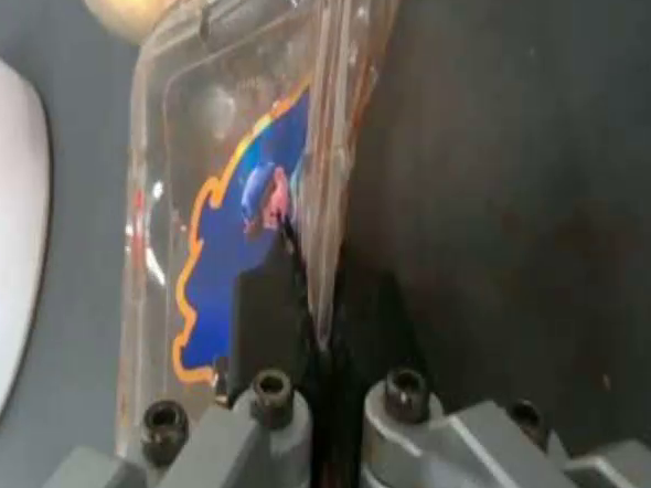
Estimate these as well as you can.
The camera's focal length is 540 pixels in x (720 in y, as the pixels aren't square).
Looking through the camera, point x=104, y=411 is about twenty-three centimetres away.
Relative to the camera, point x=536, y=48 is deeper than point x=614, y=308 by two centimetres.
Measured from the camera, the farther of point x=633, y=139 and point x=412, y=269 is point x=412, y=269.
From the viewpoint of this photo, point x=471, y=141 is fifteen centimetres away.
